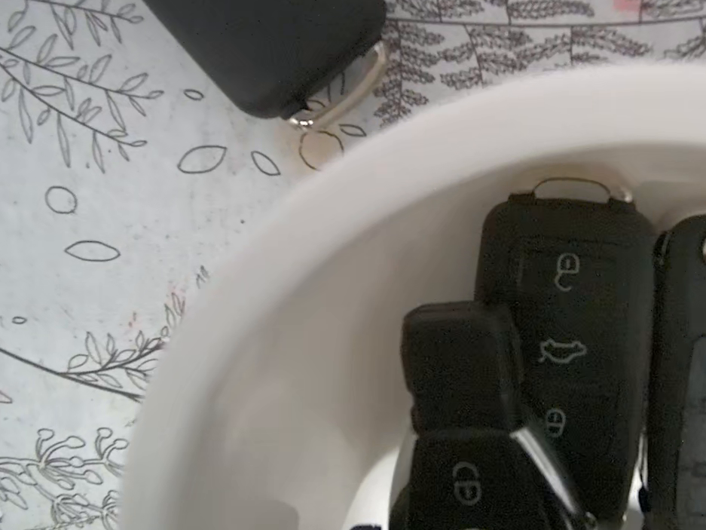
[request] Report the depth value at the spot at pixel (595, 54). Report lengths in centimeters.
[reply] 8.9 cm
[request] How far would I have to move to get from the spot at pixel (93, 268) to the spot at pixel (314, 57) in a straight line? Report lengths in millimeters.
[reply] 71 mm
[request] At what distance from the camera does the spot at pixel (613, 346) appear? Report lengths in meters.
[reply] 0.083 m
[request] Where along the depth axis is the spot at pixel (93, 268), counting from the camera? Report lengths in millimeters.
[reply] 132 mm
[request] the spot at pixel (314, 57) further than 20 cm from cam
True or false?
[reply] False
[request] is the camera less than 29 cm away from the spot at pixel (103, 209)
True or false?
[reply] True
